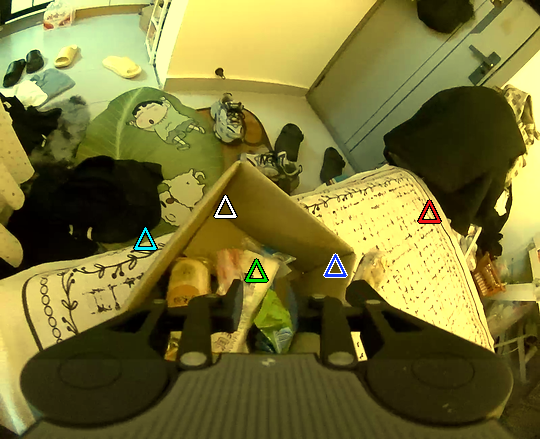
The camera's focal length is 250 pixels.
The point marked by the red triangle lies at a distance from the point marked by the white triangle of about 21 inches.
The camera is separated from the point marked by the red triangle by 21 inches.
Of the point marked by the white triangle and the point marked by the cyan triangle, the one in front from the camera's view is the point marked by the white triangle.
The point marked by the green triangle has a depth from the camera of 9 inches.
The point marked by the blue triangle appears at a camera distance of 10 inches.
